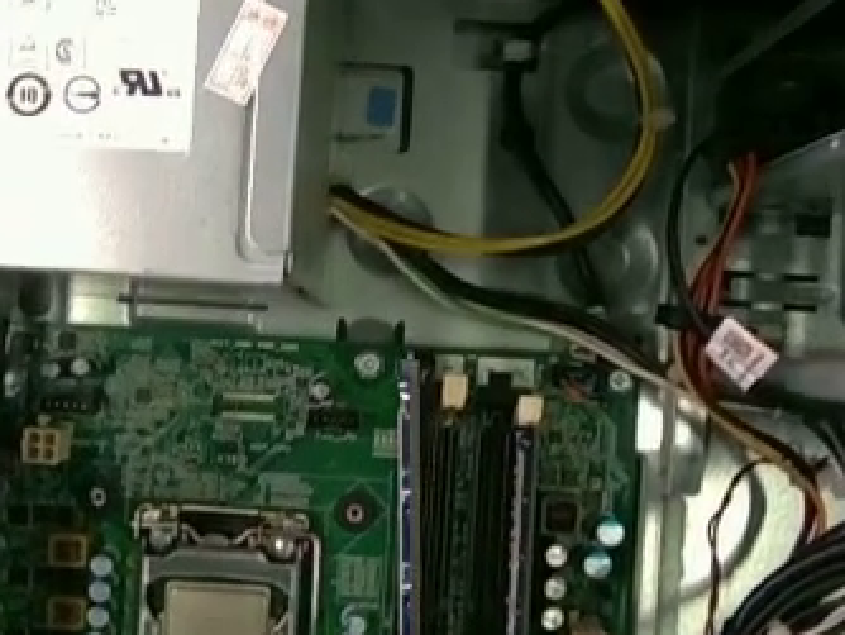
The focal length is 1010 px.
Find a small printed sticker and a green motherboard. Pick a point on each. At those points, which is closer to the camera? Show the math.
Small printed sticker: at (244, 54), depth ≈ 15.1 cm
Green motherboard: at (115, 545), depth ≈ 29.1 cm
Comparison: 15.1 < 29.1
Closer to the camera: small printed sticker
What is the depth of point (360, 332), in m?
0.300
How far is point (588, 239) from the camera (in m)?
0.273
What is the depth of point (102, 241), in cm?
15.1
